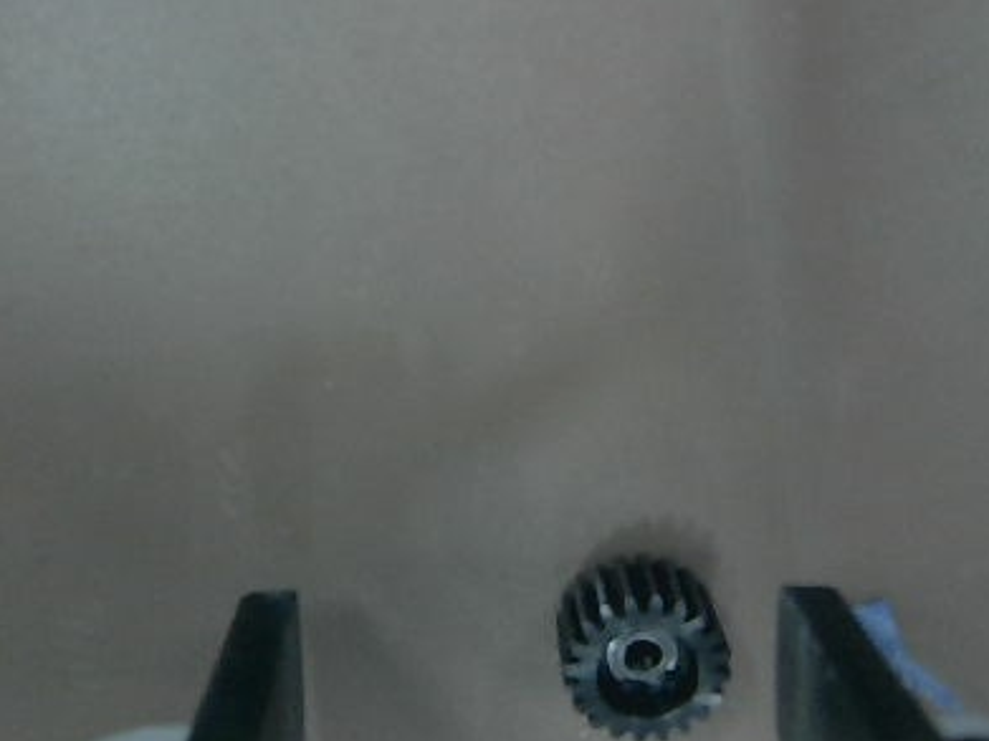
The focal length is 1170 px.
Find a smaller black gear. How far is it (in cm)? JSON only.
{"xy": [636, 623], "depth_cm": 15.3}
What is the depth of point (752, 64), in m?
0.144
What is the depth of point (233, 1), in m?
0.141
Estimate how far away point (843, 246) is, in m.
0.149
